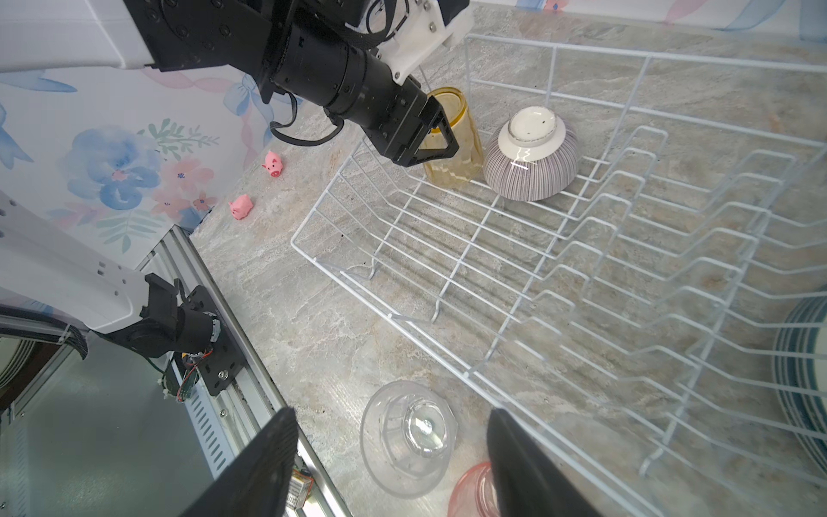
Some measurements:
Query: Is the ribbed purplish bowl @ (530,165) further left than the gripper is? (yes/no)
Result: no
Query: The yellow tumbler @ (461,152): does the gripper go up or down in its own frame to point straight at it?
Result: up
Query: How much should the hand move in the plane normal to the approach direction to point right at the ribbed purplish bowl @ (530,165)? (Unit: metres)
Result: right 0.158 m, up 0.029 m
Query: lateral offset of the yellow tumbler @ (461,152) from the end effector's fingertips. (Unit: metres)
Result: right 0.090 m
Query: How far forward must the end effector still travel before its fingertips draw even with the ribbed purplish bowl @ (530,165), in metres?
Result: 0.267 m
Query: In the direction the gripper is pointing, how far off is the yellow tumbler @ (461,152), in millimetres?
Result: 310 mm
